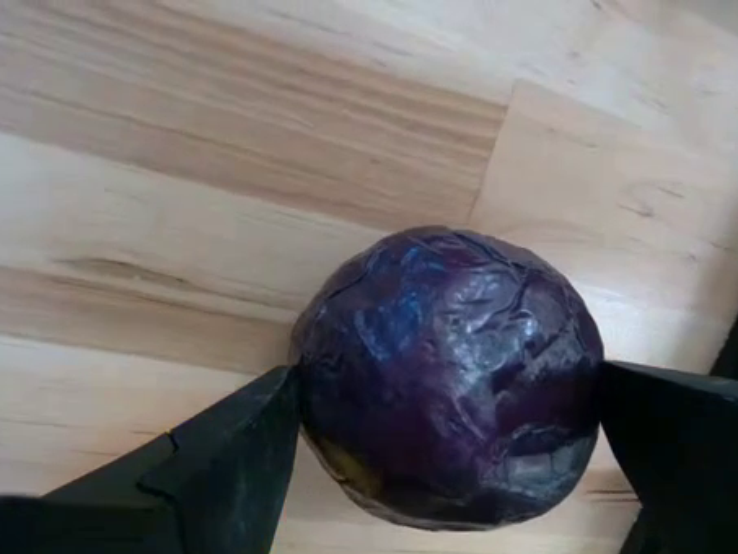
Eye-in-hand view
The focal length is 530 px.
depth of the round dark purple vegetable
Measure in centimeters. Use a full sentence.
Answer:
The scene depth at the round dark purple vegetable is 8.8 centimeters.
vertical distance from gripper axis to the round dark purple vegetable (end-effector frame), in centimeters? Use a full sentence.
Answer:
In the eye-in-hand camera, the up/down gap between the gripper's aim and the round dark purple vegetable is 1.2 centimeters up.
